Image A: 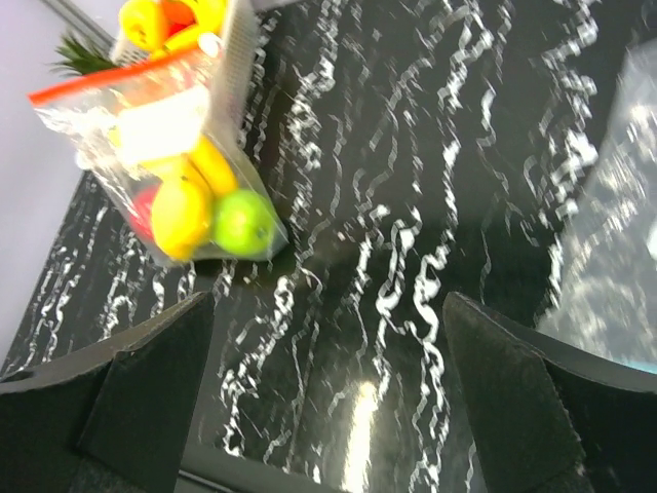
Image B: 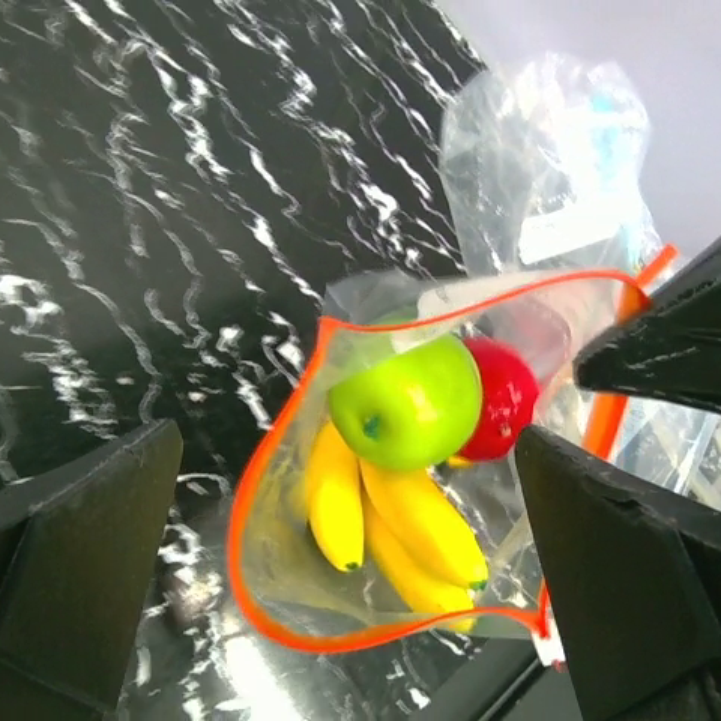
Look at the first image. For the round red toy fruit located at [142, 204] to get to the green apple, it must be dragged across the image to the right.
